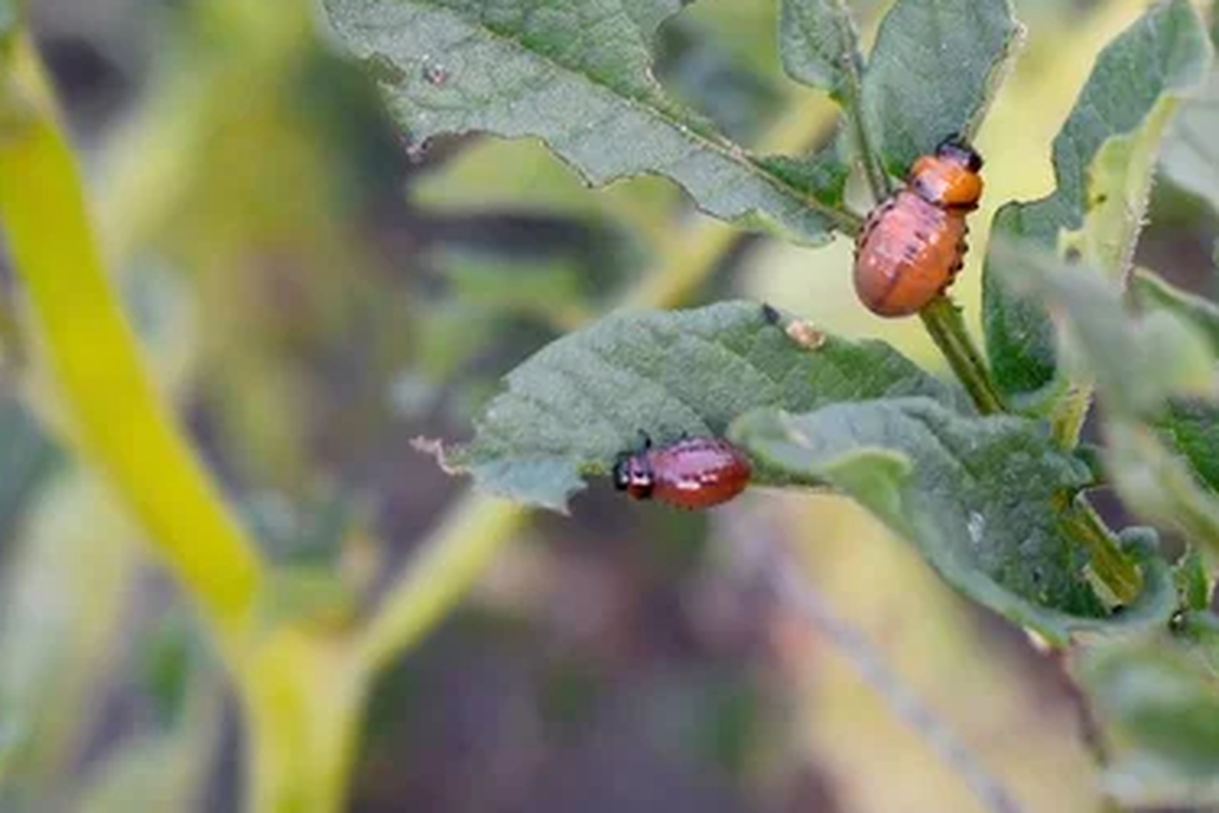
Give your best guess for how wide the orange beetle larva at <918, 232> is. (Unit: millimeters) Number only.
Answer: 6
how long is the orange beetle larva at <918, 232> actually, not in the image
(Unit: millimeters) Number only.
Answer: 11
How far from the camera would you say the small green leaflet at <557, 63> is (millimeters)? Number only.
Answer: 187
Need to know the nearer one: the orange beetle larva at <918, 232> or the yellow-green stem at <105, 362>.
Answer: orange beetle larva
